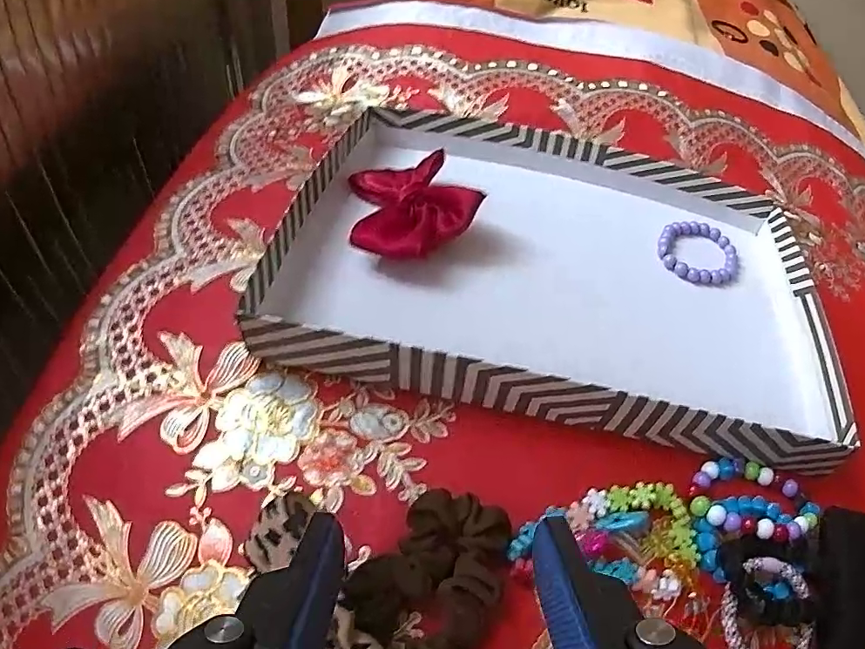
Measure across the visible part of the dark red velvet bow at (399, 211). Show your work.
Real size ≈ 7.5 cm
Edge pixels: (354, 224), (477, 190)
Size in pixels = sqrt((477 - 354)^2 + (224 - 190)^2) = 128 px
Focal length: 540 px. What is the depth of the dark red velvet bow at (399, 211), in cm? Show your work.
Distance from the camera = focal length * real size / size in pixels = 540 * 7.5 / 128 = 31.6 cm
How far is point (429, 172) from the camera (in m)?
0.325
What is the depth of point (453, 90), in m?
0.423
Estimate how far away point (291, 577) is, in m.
0.093
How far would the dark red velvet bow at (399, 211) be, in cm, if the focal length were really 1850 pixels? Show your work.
Distance from the camera = focal length * real size / size in pixels = 1850 * 7.5 / 128 = 108.4 cm
